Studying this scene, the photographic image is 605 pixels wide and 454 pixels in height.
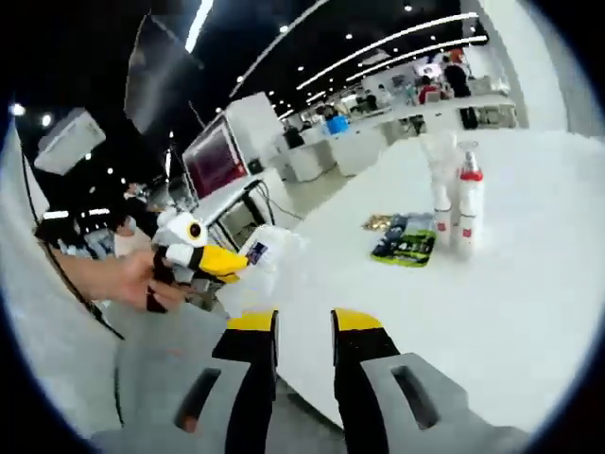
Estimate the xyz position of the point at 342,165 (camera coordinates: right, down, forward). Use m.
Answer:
(0.600, -0.913, 3.011)

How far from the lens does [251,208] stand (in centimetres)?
75.9

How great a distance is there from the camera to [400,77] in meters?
3.79

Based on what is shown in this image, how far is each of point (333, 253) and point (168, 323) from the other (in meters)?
0.34

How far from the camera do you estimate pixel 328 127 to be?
291.5cm

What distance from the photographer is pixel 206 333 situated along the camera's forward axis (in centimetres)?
26.9

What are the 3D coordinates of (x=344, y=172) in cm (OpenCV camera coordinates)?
(64.0, -80.8, 308.2)

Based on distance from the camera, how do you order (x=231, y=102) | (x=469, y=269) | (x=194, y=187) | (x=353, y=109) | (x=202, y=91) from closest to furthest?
(x=469, y=269) < (x=194, y=187) < (x=202, y=91) < (x=231, y=102) < (x=353, y=109)

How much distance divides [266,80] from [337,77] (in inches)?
86.80

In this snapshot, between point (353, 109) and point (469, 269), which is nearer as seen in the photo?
point (469, 269)

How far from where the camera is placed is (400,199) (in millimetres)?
476

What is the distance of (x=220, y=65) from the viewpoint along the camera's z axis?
2348 millimetres

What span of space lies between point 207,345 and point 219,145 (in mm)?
550

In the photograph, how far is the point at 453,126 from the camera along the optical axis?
1516 millimetres

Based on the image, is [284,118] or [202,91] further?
[284,118]

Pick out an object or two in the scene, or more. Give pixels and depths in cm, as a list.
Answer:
- flat dark green packet [406,242]: 33.4 cm
- bottles [470,206]: 19.9 cm

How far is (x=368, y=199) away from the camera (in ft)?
1.85

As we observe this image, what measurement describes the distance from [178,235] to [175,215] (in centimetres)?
4.5
